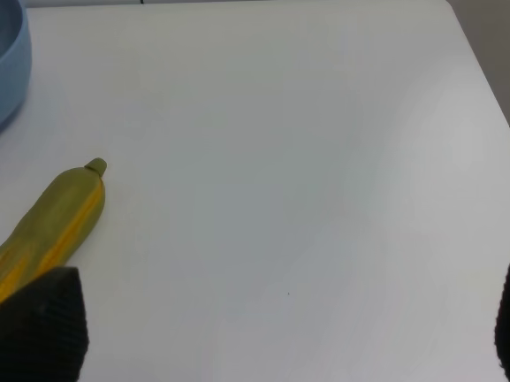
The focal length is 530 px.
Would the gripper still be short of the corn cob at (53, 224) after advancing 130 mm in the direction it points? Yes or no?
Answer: Yes
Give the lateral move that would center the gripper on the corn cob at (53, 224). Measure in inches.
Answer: Left by 6.9 in
